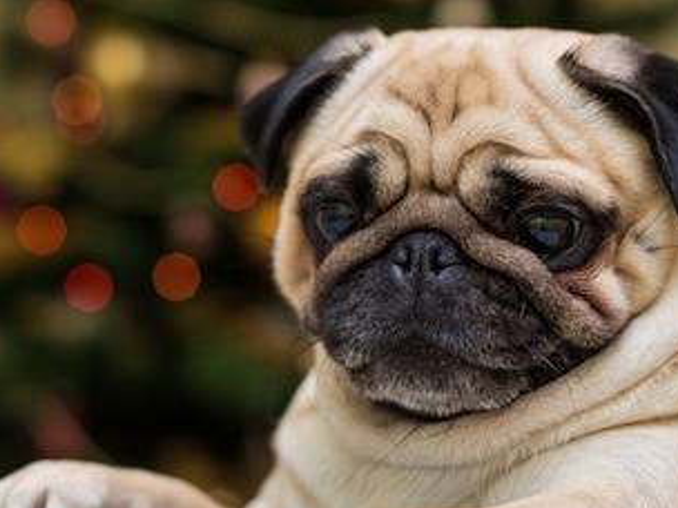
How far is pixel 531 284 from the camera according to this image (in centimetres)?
138

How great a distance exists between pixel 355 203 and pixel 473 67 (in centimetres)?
18

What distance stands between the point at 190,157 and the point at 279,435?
2.05m

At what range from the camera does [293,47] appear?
142 inches

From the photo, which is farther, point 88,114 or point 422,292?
point 88,114

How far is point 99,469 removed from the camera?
4.88 feet

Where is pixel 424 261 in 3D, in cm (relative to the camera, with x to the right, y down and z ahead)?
(8, 1, 142)

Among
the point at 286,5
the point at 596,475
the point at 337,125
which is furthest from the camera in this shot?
the point at 286,5

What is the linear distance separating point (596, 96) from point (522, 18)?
216 centimetres

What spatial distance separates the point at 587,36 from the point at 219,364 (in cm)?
204

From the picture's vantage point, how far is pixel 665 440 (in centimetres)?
137

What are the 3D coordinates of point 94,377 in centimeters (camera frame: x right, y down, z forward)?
(-60, 31, 382)

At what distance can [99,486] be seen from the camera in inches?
57.2

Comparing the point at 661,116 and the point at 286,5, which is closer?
the point at 661,116

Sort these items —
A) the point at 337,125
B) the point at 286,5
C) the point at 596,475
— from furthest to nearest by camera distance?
the point at 286,5, the point at 337,125, the point at 596,475

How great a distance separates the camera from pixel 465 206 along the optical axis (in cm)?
145

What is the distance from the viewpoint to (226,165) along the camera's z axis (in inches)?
143

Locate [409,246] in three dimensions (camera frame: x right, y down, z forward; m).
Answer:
(0.07, -0.01, 1.43)

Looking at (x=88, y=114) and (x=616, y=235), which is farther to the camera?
(x=88, y=114)

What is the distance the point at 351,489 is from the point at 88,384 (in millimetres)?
2404

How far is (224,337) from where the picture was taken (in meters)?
3.61

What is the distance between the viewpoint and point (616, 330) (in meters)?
1.42

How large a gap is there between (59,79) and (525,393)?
117 inches
